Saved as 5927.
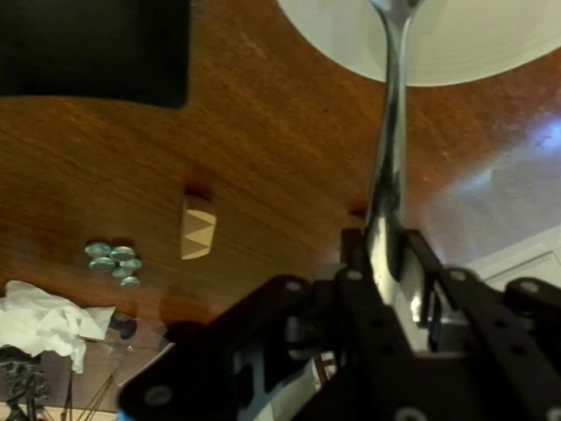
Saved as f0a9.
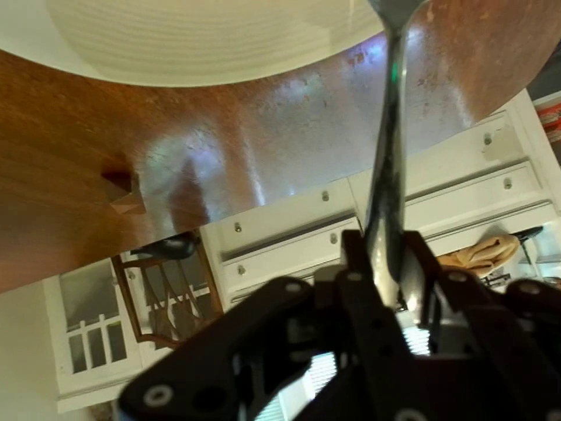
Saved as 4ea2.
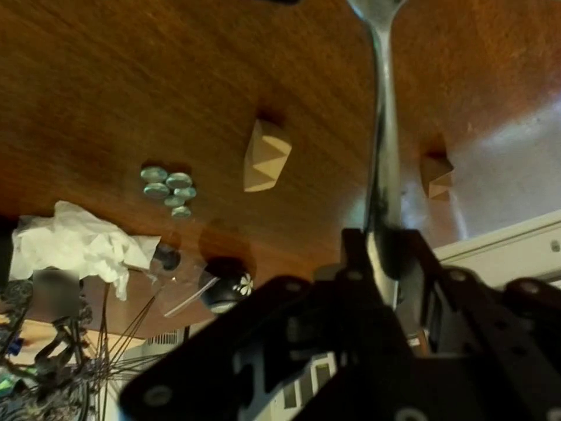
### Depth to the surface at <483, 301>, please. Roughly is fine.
11 centimeters

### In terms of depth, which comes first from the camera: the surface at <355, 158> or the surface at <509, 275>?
The surface at <355, 158>

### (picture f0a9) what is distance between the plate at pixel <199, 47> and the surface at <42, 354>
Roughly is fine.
212 centimeters

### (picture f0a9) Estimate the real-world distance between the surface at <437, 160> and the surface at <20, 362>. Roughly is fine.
188 centimeters

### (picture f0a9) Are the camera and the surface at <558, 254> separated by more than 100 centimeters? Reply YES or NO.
YES

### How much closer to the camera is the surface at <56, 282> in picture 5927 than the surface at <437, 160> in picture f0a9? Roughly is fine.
124 centimeters

